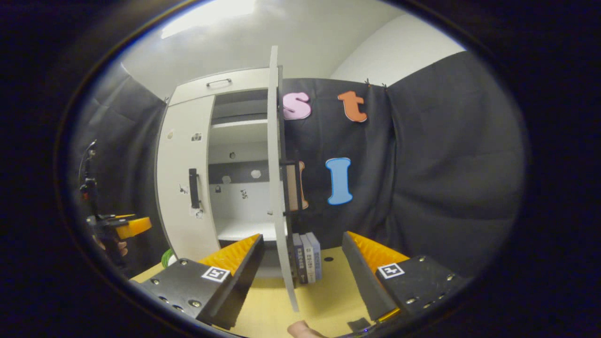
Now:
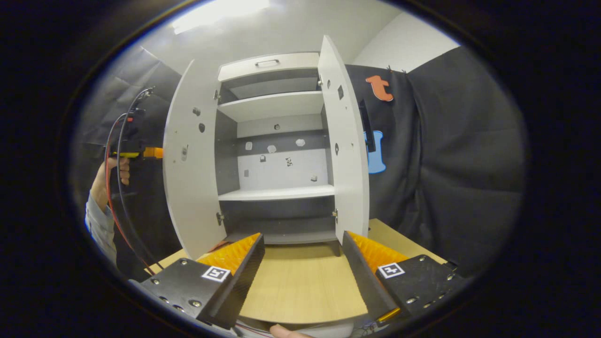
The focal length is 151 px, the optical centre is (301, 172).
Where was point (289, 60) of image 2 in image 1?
[244, 79]
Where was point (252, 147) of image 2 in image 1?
[207, 176]
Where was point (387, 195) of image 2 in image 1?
[354, 225]
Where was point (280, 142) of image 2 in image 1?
[235, 173]
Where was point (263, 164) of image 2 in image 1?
[218, 194]
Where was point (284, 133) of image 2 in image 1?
[240, 163]
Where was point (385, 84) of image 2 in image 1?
[359, 102]
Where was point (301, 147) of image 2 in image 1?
[256, 179]
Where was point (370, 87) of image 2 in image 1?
[341, 105]
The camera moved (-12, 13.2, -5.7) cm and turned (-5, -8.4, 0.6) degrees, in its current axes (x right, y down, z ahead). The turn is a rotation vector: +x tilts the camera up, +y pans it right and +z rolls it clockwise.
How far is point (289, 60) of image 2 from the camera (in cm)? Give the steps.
Same point in image 1: (244, 79)
Lens distortion: too large to triangulate
Depth ~ 52.6 cm
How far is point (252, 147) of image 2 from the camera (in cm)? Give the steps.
Same point in image 1: (207, 176)
Lens distortion: too large to triangulate
Depth ~ 84.5 cm
